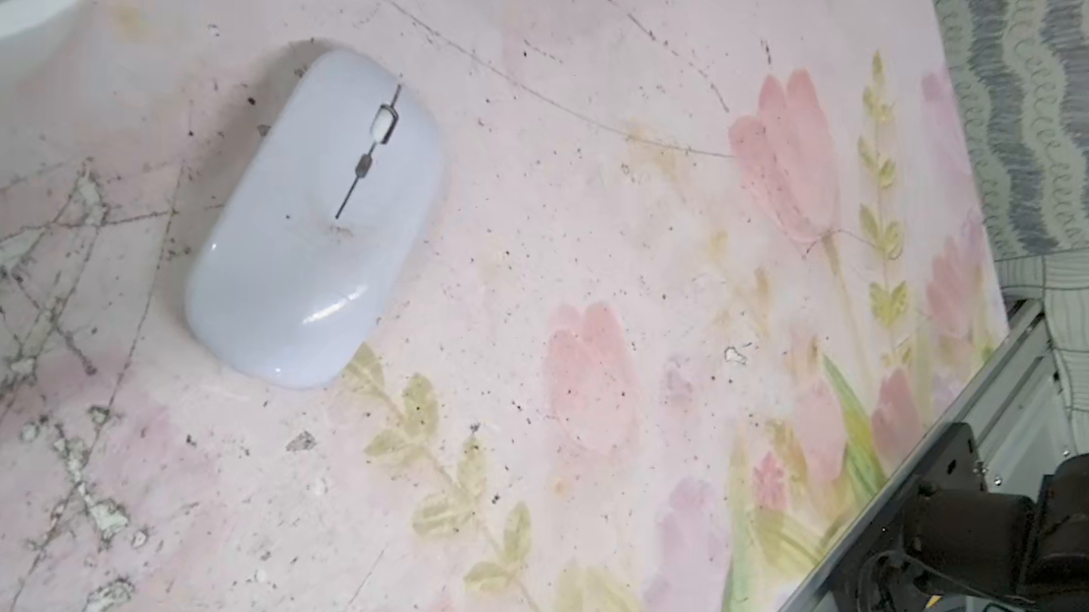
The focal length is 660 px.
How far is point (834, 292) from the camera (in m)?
0.424
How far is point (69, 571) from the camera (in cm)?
18.8
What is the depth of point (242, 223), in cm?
20.0
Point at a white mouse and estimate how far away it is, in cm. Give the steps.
Location: (297, 266)
Edge pixels: (238, 369), (404, 86)
Size in pixels = sqrt((404 - 238)^2 + (369 - 86)^2) = 328 px
Real size: about 10.8 cm
Depth = focal length * real size / size in pixels = 660 * 10.8 / 328 = 21.7 cm
